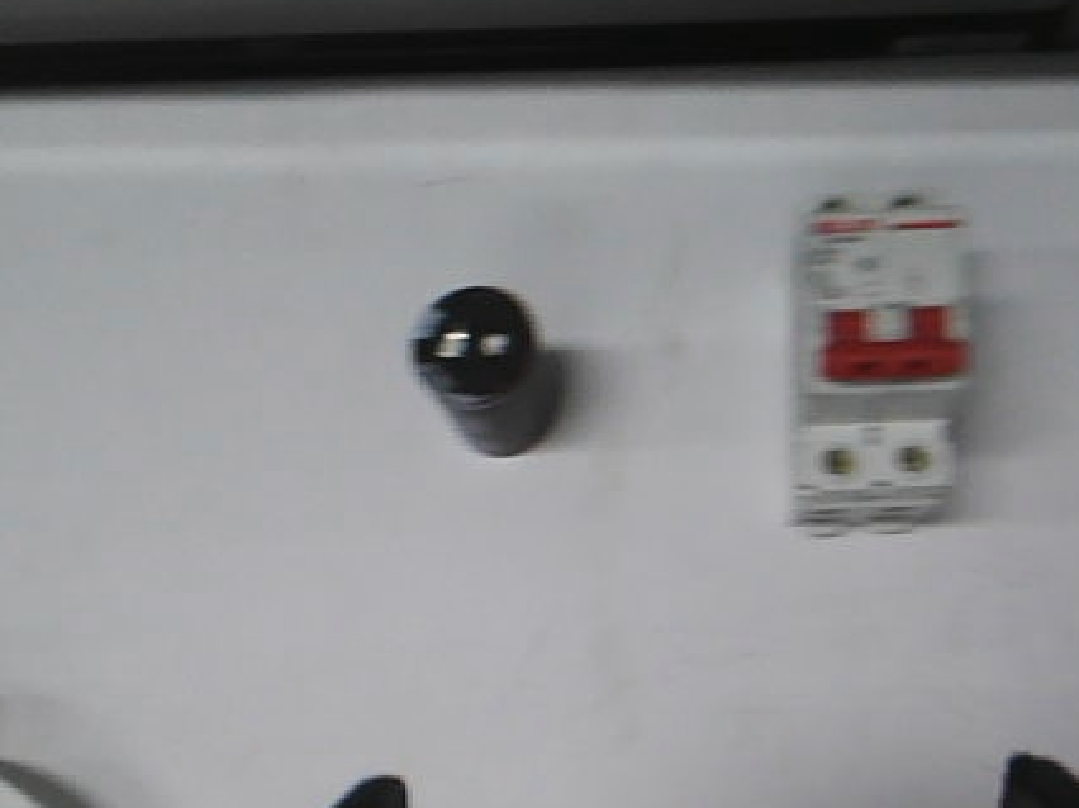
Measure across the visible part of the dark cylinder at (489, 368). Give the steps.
Physical size ~ 2.8 cm
Edge pixels: (443, 404), (536, 334)
Size in pixels = sqrt((536 - 443)**2 + (404 - 334)**2) = 116 px
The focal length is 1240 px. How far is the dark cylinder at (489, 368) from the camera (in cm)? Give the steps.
Depth = focal length * physical size / size in pixels = 1240 * 2.8 / 116 = 29.9 cm
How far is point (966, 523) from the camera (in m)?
0.33
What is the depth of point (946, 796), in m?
0.32
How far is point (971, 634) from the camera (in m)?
0.33
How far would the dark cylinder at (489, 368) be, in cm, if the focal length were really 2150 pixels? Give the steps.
Depth = focal length * physical size / size in pixels = 2150 * 2.8 / 116 = 51.9 cm
